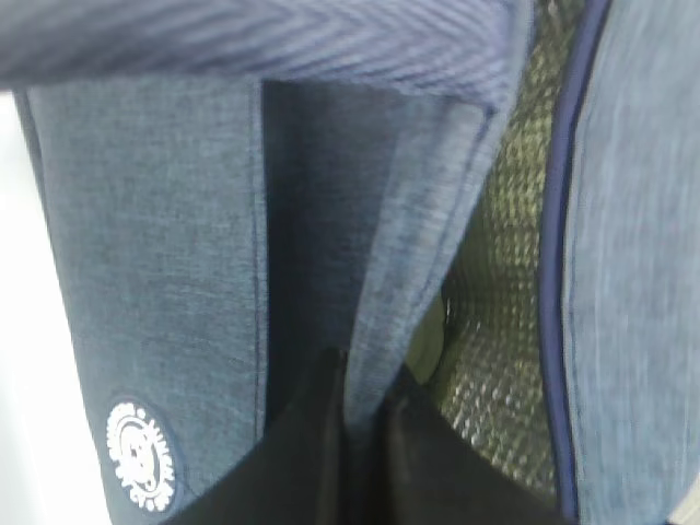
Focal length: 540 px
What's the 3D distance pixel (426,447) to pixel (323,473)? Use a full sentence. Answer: A string stretched from pixel (426,447) to pixel (323,473) would measure 1.6 cm.
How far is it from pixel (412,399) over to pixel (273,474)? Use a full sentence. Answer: The segment joining pixel (412,399) and pixel (273,474) has a length of 3.0 cm.
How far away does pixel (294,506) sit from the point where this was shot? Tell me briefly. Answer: The depth at pixel (294,506) is 6.4 cm.
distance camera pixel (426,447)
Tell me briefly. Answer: Pixel (426,447) has a depth from the camera of 8.0 cm.
